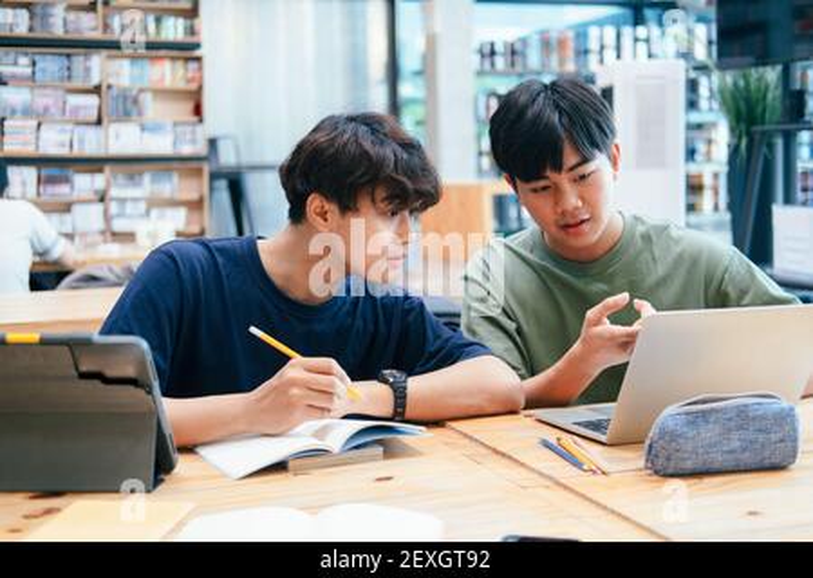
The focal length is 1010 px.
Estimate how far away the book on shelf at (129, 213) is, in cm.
693.8
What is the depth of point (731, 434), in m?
1.235
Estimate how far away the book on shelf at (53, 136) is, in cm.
671.1
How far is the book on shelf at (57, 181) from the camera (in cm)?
672.3
